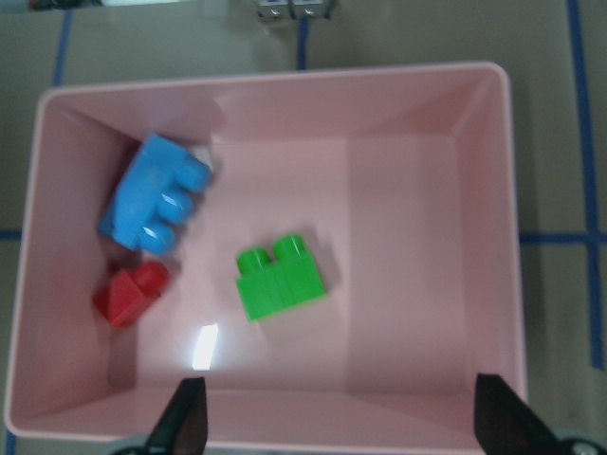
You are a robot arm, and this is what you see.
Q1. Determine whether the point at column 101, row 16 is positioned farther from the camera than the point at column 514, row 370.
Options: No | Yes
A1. Yes

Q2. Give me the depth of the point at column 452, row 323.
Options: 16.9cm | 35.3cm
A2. 35.3cm

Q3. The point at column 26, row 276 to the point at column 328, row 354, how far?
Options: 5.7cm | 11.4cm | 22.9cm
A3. 22.9cm

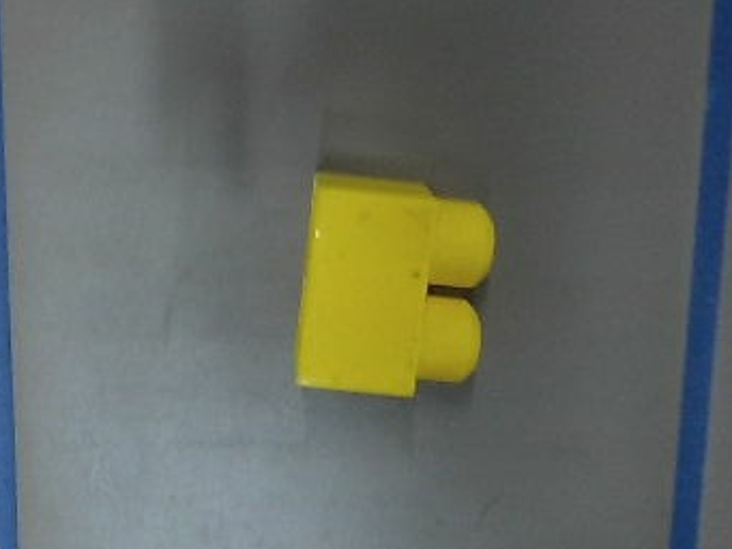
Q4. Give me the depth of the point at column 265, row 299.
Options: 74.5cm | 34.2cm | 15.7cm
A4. 34.2cm

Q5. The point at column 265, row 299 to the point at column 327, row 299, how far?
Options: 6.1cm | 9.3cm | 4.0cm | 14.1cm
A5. 4.0cm

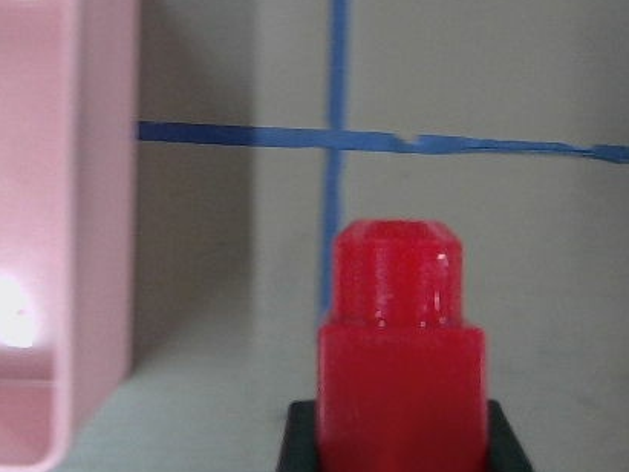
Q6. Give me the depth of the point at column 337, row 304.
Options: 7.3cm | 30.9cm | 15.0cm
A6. 15.0cm

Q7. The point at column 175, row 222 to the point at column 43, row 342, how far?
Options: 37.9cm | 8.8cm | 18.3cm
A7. 8.8cm

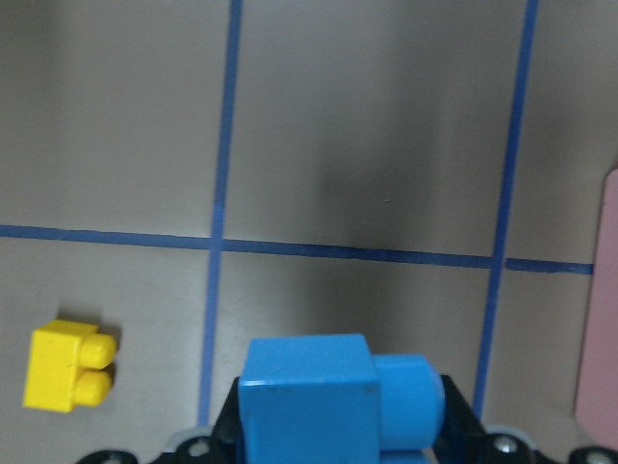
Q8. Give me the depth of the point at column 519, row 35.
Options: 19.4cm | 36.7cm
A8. 36.7cm

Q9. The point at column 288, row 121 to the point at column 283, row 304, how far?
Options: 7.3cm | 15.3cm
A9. 15.3cm

